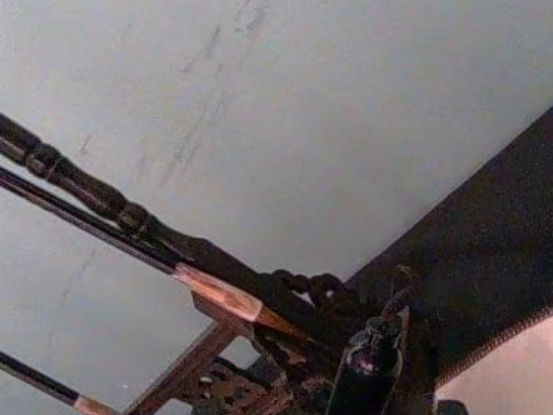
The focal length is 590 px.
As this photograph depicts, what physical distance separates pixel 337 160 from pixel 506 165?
0.110 metres

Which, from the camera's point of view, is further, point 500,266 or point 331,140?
point 331,140

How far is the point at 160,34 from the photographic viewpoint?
36.7 cm

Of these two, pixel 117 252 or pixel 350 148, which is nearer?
pixel 350 148

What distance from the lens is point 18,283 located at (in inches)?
21.76

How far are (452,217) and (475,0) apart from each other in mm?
125

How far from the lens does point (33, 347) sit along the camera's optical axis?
2.021 ft

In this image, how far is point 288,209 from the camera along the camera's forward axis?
1.411 ft

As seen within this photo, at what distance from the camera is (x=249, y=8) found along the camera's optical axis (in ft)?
1.129

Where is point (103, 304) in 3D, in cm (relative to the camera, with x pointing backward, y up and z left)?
(-54.7, -9.1, 16.1)

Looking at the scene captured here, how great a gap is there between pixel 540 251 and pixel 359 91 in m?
0.151

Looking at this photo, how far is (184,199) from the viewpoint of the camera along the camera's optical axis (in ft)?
1.461

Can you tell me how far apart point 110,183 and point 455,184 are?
254 mm

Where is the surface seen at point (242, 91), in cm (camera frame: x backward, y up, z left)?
(-37.8, 7.4, 2.2)

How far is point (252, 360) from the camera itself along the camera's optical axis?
53.8cm

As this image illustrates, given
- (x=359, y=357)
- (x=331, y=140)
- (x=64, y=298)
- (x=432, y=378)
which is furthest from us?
(x=64, y=298)

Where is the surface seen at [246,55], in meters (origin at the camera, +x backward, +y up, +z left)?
(-0.363, 0.093, 0.018)

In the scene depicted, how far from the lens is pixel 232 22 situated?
1.155 ft

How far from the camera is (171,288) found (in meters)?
0.514

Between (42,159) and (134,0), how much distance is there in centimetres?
16.5

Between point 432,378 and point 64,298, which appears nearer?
point 432,378

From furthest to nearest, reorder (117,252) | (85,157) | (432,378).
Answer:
1. (117,252)
2. (85,157)
3. (432,378)

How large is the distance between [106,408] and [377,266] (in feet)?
0.669
